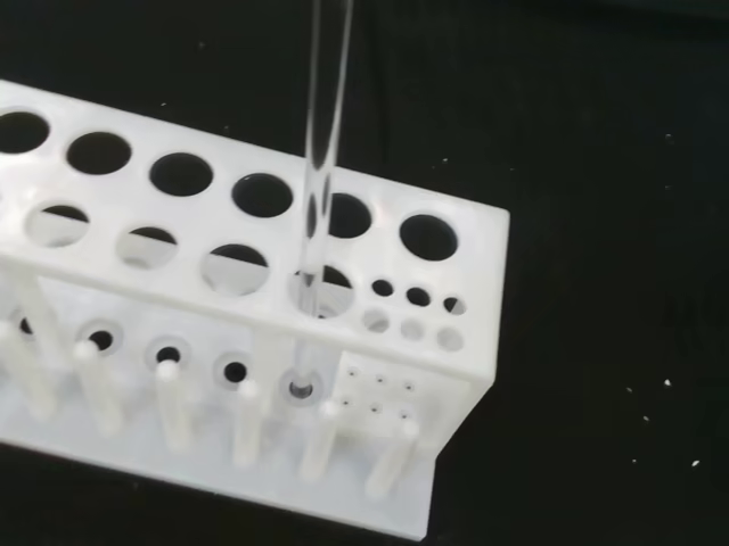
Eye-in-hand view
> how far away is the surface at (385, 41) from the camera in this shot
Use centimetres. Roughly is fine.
Somewhere near 43 centimetres.
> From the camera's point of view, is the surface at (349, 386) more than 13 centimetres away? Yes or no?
yes
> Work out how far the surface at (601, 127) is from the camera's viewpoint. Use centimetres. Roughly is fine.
Estimated at 42 centimetres.
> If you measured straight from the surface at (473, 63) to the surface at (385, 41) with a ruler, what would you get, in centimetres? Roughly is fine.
Best guess: 6 centimetres.
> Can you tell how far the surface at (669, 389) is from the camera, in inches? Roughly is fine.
I'd say 13 inches.
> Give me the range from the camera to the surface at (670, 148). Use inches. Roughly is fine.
16 inches.
